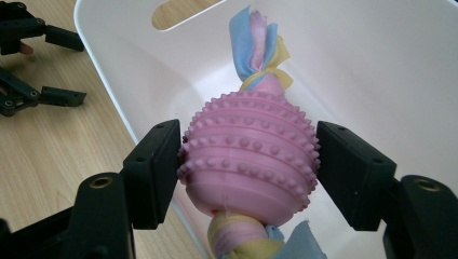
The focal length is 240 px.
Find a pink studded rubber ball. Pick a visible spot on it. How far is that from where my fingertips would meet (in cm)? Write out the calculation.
Where the fingertips would meet: at (247, 143), depth ≈ 11.2 cm
Pink studded rubber ball: at (248, 153), depth ≈ 7.8 cm
Forward = object depth − fingertip depth = 7.8 − 11.2 = -3.4 cm
Right of the fingertips ≈ -0.2 cm
Down from the fingertips ≈ 0.2 cm
Straight-line distance = √(forward² + right² + down²) = √((-3.4)² + (-0.2)² + 0.2²) = 3.4 cm
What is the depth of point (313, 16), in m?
0.22
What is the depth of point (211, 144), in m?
0.08
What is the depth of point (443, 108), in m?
0.16
